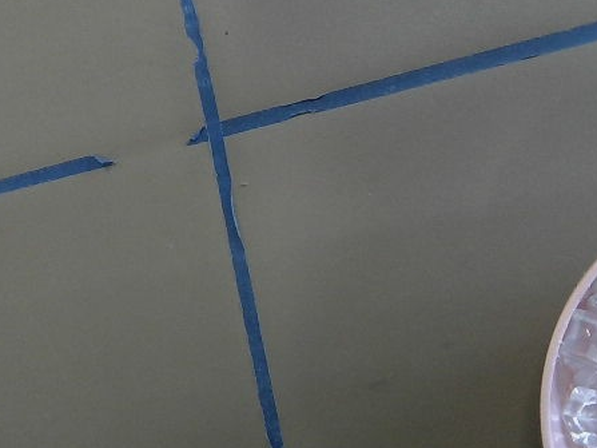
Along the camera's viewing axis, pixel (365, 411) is 373 mm out.
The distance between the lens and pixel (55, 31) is 415 mm.
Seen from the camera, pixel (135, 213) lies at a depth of 406 mm.
